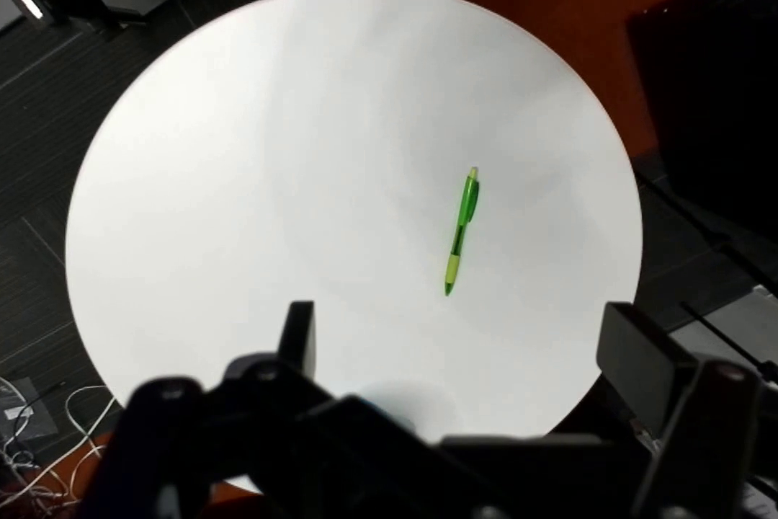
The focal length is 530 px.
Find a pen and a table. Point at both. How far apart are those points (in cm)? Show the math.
Pen: pixel (460, 234), depth ~ 53.2 cm
Table: pixel (215, 181), depth ~ 50.1 cm
Offset across the image ~ 24.3 cm
Depth offset = 53.2 - 50.1 = 3.1 cm
Total distance = sqrt(offset across the image**2 + depth offset**2) = sqrt(24.3**2 + 3.1**2) = 24.5 cm
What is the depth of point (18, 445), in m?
1.516
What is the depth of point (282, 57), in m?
0.461
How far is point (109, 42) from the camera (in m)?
1.124
